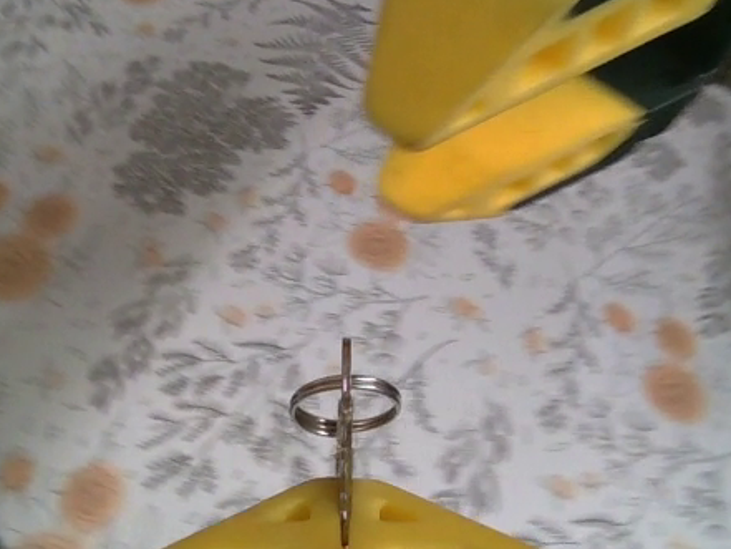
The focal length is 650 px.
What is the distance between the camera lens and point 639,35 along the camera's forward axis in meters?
0.117

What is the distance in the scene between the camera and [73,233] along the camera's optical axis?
376 mm

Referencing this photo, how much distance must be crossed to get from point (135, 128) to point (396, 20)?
0.363 m

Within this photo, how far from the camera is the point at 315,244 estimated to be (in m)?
0.409

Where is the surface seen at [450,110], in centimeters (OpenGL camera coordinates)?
(1.5, 2.9, -11.3)

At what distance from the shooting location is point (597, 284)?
1.437 feet

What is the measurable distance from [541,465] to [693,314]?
169 millimetres

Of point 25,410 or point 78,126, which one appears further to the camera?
point 78,126

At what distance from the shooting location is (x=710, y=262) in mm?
473

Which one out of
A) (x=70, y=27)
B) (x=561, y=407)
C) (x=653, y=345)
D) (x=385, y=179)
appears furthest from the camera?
(x=70, y=27)

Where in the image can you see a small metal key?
(345, 448)

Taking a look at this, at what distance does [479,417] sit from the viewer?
0.365m

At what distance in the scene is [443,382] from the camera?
0.372m

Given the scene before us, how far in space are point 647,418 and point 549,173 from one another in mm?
278

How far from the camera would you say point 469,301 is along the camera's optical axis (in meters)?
0.409

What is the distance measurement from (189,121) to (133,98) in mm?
45

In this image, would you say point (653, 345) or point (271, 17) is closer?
point (653, 345)

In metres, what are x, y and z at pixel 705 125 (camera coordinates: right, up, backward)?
(0.291, 0.128, -0.566)
